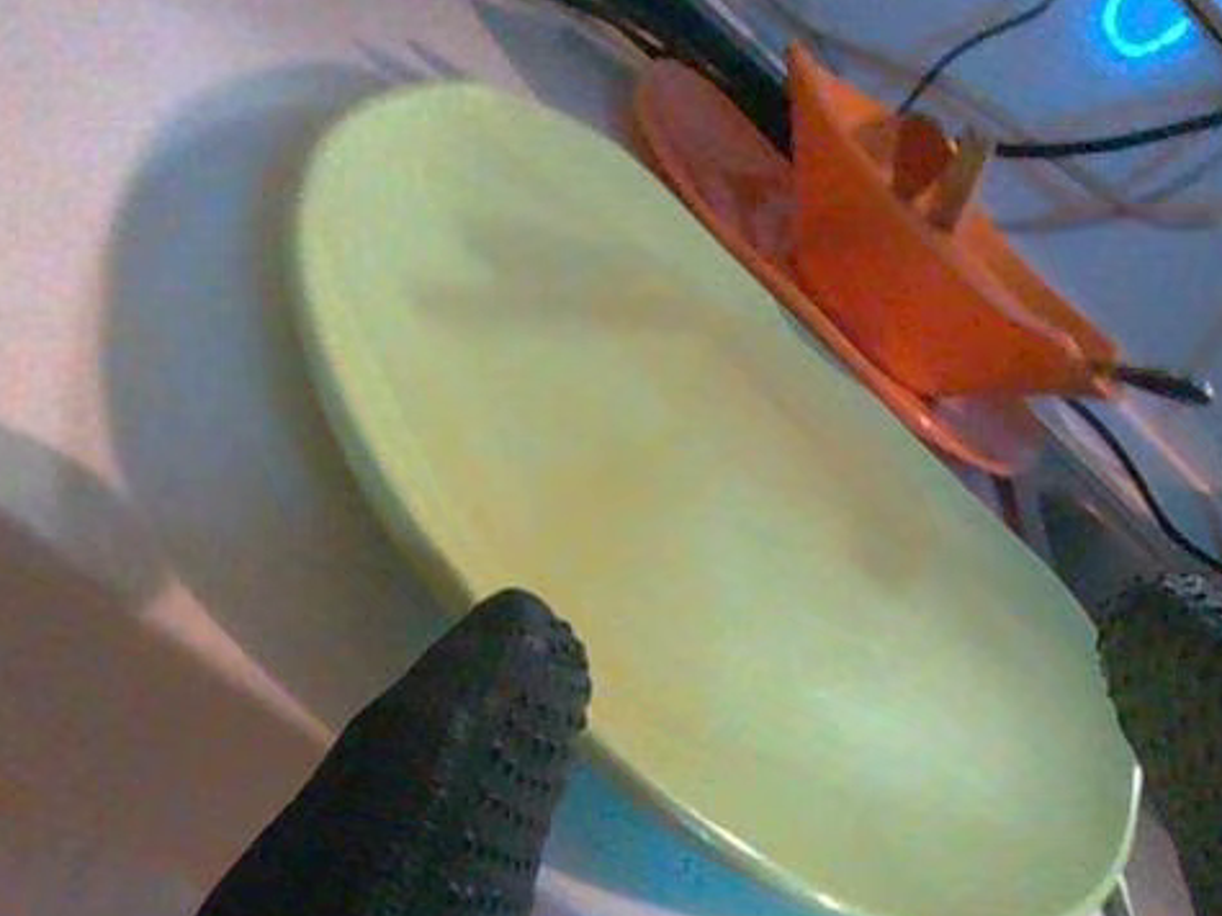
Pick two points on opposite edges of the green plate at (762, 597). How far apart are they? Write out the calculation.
True size ~ 20.0 cm
Edges: (311, 152), (1084, 914)
Apparent size = sqrt((1084 - 311)**2 + (914 - 152)**2) = 1085 px
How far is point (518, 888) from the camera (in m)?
0.083
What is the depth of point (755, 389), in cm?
29.4
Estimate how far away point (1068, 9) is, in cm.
51.3
